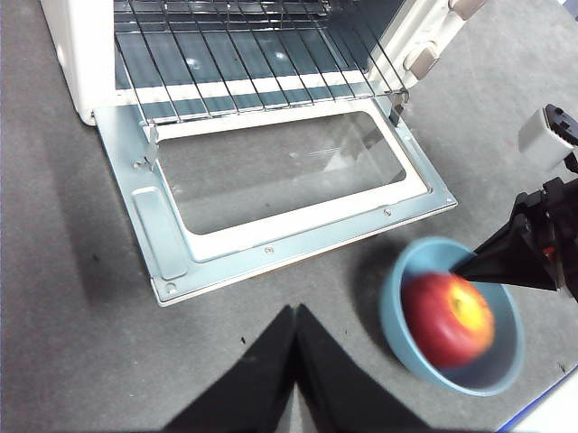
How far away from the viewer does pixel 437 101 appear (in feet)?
1.818

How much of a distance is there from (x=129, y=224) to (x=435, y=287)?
0.815 ft

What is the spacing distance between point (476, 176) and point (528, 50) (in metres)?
0.374

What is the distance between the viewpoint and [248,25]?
45.5 cm

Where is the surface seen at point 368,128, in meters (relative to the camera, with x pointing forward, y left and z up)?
(0.481, -0.085, 0.104)

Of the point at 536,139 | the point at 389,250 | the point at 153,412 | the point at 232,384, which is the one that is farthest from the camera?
the point at 389,250

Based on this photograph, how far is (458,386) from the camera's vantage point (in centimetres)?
27.7

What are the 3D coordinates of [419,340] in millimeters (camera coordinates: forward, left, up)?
(323, -97, -97)

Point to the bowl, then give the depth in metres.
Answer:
(405,341), 0.301 metres

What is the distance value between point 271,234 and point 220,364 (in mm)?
102

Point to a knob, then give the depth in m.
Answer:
(423,60), 0.432 m

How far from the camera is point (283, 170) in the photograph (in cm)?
40.6

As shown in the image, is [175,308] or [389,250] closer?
[175,308]

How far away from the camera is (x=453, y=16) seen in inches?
15.73

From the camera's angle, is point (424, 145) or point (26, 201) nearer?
point (26, 201)

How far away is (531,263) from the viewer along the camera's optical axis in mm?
311

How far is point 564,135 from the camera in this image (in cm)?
29.0

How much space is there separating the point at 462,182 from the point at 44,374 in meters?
0.450

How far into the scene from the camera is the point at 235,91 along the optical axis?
367 mm
